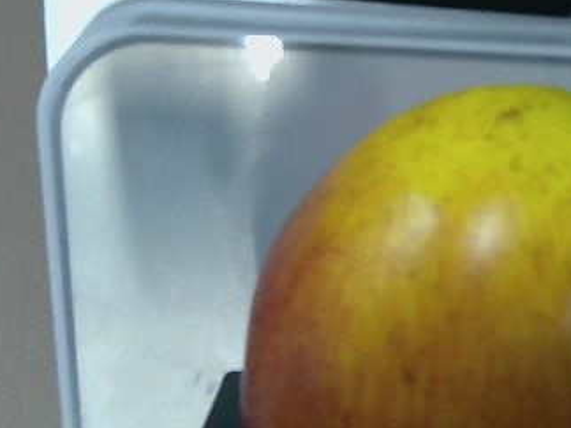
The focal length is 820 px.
The actual distance between the spot at (548, 361) and the spot at (356, 81) is close to 63 mm.
Seen from the camera, of the spot at (563, 293) and the plate seen at (147, 256) the further one is the plate seen at (147, 256).
Relative to the camera, the spot at (39, 9) is deeper than the spot at (309, 43) by 34 mm.
In camera coordinates, the mango seen at (464, 324) has a depth of 112 mm.
